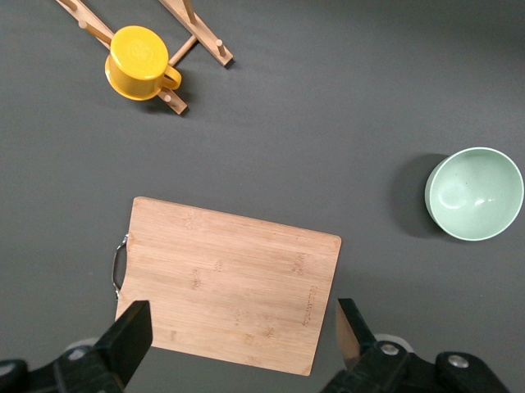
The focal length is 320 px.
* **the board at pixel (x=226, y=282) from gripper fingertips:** 35.9 cm
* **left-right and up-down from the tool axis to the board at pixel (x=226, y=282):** left by 5.2 cm; down by 10.2 cm
